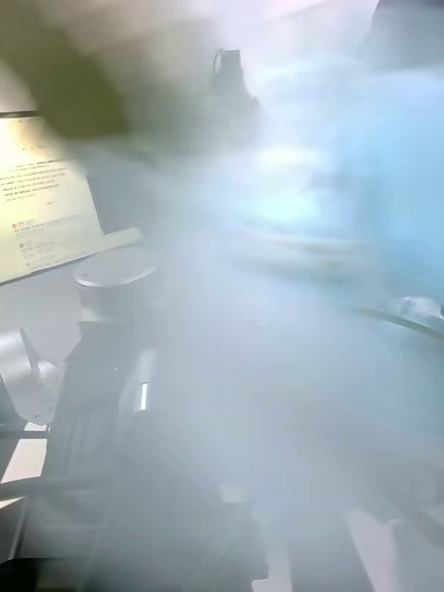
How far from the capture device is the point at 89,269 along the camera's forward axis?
27.6 cm

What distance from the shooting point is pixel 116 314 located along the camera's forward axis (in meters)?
0.268

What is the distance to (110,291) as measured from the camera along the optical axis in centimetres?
26.5
